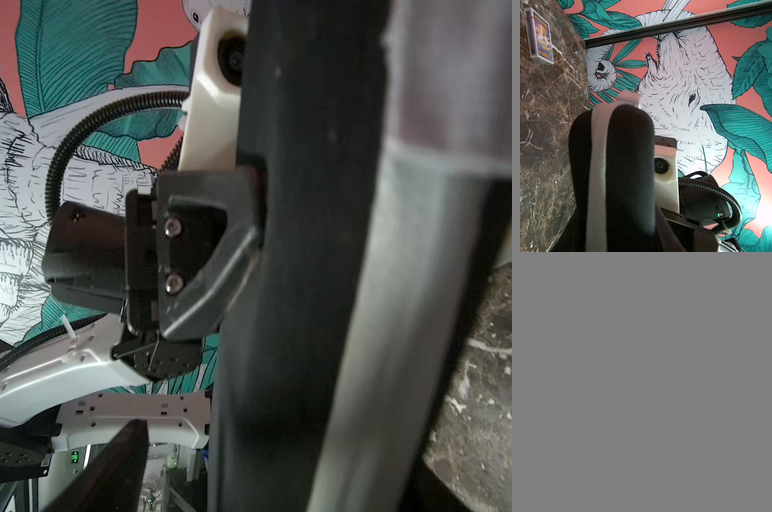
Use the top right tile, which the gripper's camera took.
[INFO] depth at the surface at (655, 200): 19.0 cm.
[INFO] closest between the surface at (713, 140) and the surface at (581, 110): The surface at (581, 110).
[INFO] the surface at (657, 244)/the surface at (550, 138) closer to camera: The surface at (657, 244).
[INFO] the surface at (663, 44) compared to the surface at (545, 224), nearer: The surface at (545, 224).
